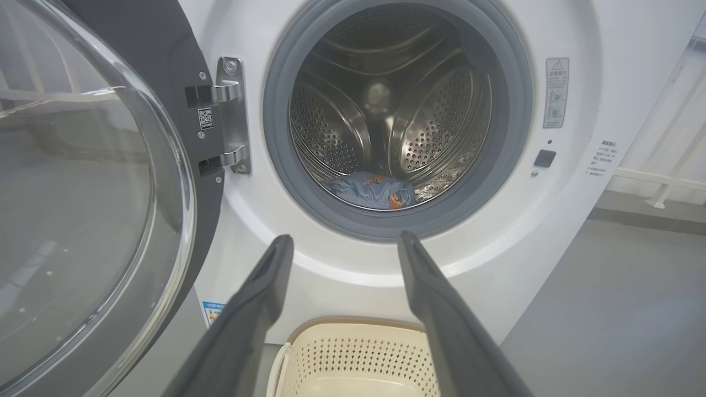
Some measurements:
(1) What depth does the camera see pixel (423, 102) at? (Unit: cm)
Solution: 65.3
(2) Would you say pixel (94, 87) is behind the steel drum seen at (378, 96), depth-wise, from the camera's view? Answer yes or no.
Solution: no
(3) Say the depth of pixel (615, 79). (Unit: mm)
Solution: 289
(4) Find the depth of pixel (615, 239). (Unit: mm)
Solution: 1082
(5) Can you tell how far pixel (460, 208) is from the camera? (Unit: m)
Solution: 0.397
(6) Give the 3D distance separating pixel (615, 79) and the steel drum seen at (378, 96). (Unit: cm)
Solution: 43.2
